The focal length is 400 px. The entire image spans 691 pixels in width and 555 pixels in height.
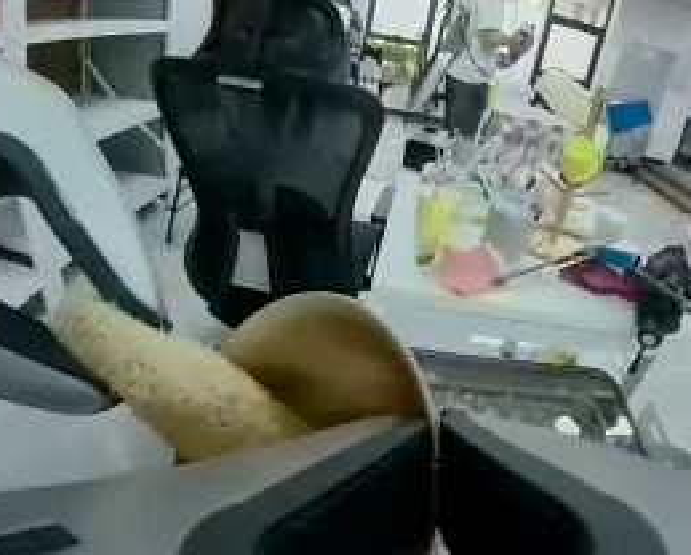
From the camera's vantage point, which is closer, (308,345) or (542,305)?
(308,345)

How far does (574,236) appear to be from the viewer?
766 millimetres

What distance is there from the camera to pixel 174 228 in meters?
2.08

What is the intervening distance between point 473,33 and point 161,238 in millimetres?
1996

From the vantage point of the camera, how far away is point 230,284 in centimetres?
100.3

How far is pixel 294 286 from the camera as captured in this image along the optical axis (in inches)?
39.79

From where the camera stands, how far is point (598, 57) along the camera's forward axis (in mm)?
3622

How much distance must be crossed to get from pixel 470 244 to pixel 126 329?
2.068 feet

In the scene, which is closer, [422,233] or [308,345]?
[308,345]

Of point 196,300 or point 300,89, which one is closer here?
point 300,89

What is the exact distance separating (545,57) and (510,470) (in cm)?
498.4

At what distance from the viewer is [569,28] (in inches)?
139.78

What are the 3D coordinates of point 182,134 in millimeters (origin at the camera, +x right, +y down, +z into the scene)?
(-360, -295, 835)

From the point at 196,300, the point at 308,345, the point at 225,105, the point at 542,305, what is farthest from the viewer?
the point at 196,300

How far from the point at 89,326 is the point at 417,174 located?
0.92 metres

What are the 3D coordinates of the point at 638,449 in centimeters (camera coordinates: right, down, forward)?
(40.6, 26.7, 47.4)

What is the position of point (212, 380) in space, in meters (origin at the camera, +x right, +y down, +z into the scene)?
(-0.042, 0.032, 0.127)

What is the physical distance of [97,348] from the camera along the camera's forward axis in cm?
11.4

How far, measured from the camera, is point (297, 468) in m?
0.09

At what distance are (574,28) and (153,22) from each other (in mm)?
4317

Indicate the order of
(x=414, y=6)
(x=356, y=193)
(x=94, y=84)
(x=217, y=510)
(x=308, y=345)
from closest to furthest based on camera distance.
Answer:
1. (x=217, y=510)
2. (x=308, y=345)
3. (x=356, y=193)
4. (x=94, y=84)
5. (x=414, y=6)

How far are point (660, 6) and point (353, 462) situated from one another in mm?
5712

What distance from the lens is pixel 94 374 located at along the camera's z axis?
4.63 inches
